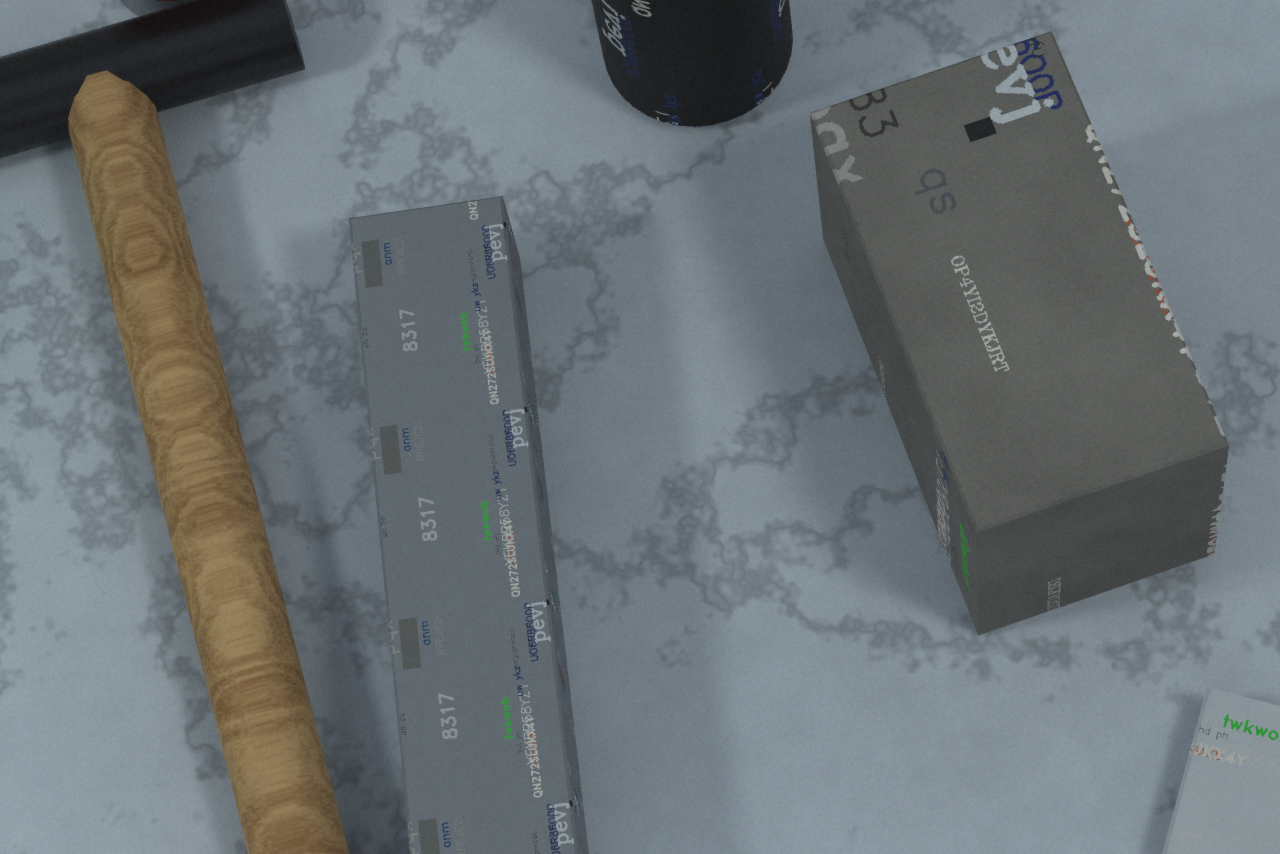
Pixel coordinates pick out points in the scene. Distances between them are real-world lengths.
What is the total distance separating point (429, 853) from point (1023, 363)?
0.190 metres

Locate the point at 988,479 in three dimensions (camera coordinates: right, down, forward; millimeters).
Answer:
(85, 13, 947)

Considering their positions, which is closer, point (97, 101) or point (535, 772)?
point (535, 772)

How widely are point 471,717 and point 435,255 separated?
0.129 meters

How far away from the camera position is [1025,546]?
3.160 ft

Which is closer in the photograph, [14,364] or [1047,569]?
[1047,569]

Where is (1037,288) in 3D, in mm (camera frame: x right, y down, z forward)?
(99, -34, 965)

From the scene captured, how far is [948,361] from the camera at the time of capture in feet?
3.149

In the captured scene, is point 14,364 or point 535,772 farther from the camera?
point 14,364

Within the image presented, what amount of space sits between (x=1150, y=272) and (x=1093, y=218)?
0.80 inches

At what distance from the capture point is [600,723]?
1013mm

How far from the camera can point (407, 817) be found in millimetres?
965

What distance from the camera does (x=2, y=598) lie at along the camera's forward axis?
1041mm

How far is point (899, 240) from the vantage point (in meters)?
0.973

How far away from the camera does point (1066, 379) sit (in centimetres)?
95.5

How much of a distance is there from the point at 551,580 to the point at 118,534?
0.409ft

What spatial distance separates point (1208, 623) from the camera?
1.009 meters

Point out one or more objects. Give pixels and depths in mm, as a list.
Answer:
- box (1018,333): 961 mm
